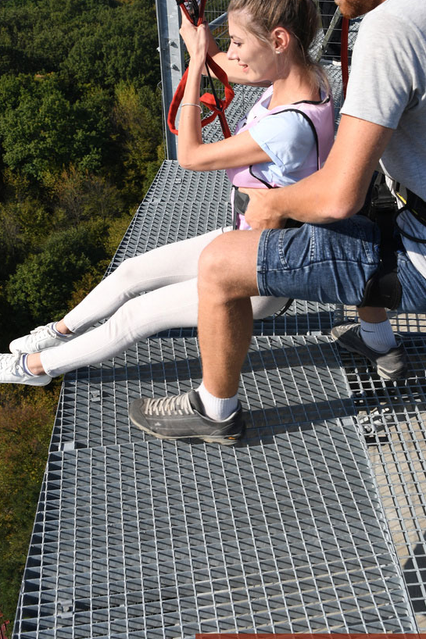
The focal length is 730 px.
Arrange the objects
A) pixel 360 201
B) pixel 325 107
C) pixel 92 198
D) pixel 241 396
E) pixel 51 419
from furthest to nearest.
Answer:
1. pixel 92 198
2. pixel 51 419
3. pixel 241 396
4. pixel 325 107
5. pixel 360 201

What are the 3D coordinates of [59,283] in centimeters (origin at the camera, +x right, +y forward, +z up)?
(-525, 2530, 124)

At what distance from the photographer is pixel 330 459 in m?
2.18

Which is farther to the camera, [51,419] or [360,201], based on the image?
[51,419]

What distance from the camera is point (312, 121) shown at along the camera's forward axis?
78.0 inches

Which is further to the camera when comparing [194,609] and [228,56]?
[228,56]

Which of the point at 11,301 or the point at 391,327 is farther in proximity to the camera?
the point at 11,301

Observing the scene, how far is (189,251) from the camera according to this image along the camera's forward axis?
2370 millimetres

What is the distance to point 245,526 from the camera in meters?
2.00

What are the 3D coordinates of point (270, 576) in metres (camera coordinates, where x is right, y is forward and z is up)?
(0.15, 1.88, -0.65)

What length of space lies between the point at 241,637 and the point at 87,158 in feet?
101

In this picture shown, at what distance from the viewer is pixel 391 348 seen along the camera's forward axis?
2383mm

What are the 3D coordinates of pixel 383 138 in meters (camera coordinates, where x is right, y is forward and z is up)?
(0.39, 1.61, 0.41)

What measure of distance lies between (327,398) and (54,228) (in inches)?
1115

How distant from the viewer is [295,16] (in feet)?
6.61

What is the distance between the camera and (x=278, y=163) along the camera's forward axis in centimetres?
202

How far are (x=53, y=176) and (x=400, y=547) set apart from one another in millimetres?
30880

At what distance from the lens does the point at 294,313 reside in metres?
2.78

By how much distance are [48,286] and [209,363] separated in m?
23.5

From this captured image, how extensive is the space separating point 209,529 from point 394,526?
50 centimetres

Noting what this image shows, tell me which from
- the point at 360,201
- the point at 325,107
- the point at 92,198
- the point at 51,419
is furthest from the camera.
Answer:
the point at 92,198

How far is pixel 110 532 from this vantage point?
6.59 feet

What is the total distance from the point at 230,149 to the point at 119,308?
2.09 feet
